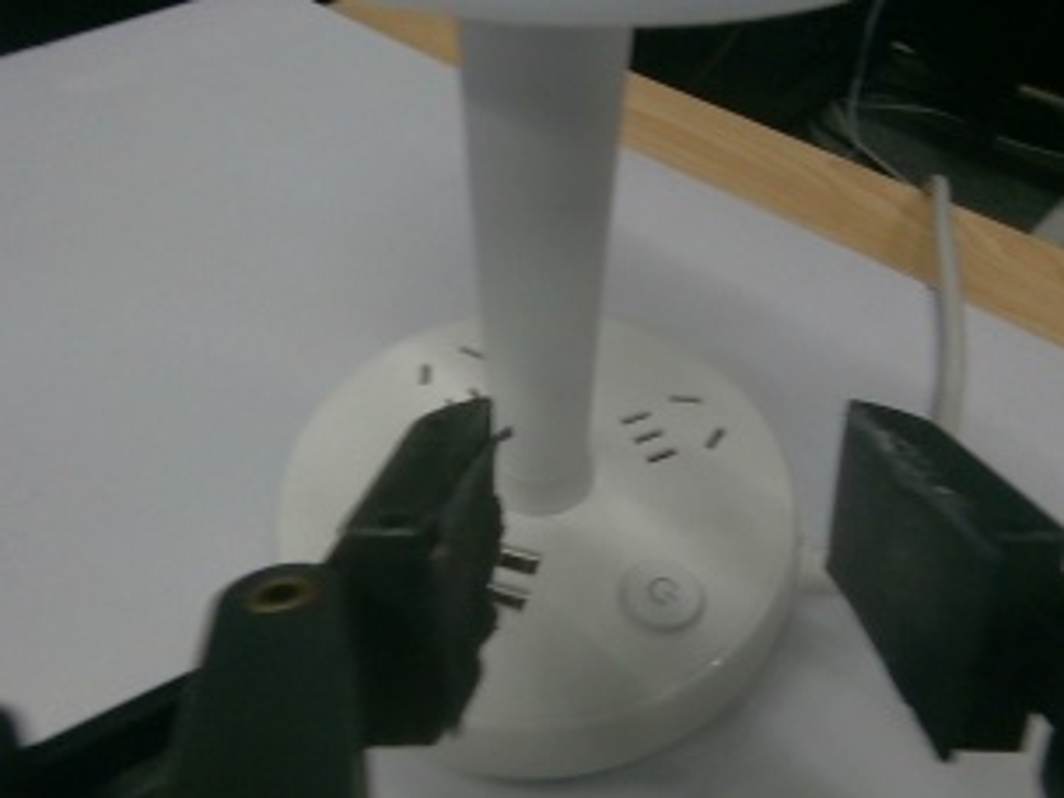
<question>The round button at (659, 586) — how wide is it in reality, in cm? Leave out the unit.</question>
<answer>1.5</answer>
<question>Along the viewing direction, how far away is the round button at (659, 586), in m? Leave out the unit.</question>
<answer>0.152</answer>
